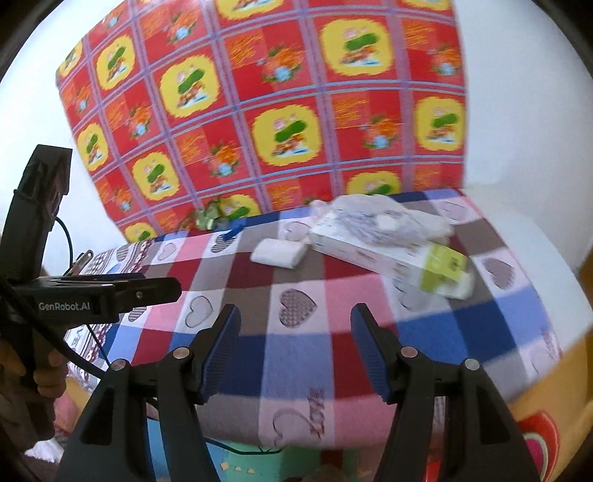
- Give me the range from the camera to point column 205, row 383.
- 0.065 m
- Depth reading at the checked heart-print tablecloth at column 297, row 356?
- 0.228 m
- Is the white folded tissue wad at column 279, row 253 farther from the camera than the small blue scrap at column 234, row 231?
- no
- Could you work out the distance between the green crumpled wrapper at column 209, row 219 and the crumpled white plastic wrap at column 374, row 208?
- 0.331 m
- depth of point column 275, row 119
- 0.344 m
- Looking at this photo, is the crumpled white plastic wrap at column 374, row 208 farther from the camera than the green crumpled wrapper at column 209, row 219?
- no
